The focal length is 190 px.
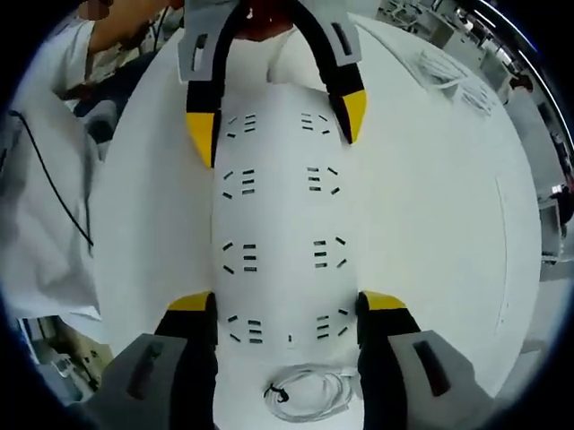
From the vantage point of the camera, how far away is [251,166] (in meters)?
0.115

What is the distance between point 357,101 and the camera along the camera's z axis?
121mm

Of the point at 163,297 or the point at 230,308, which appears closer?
the point at 230,308

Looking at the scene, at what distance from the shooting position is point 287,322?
95mm

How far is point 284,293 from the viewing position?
98mm

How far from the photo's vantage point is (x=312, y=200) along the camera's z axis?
11.1 cm

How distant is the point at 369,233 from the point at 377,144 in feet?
0.276

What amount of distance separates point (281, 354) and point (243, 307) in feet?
0.126

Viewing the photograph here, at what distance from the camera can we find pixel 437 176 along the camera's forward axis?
0.152 meters

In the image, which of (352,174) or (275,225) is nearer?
(275,225)

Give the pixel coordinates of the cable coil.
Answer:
(310,394)

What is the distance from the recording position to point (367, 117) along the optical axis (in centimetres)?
16.1

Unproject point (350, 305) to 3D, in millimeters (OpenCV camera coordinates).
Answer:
(39, 57, 104)

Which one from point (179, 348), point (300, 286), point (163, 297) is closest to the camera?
point (179, 348)

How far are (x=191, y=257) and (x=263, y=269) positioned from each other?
68 mm

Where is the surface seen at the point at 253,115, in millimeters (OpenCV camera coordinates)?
(-24, -72, 124)

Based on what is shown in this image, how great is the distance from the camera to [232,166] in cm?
11.8

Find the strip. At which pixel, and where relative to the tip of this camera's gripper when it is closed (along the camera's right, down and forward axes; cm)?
(282, 224), offset (-1.3, -5.0, -2.3)

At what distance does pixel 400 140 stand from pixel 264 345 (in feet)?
0.694
